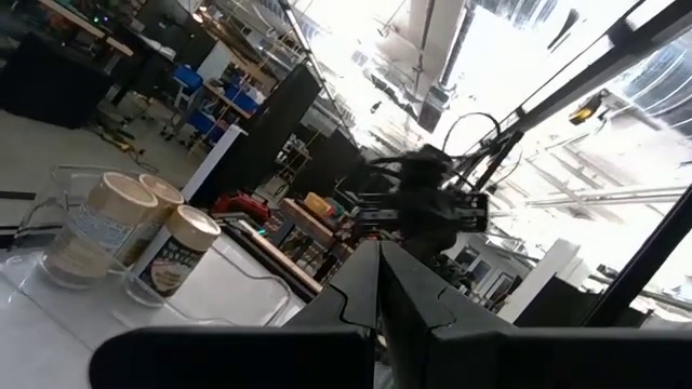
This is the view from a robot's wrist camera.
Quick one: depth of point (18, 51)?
2.622 meters
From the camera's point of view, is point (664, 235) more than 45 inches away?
Nope
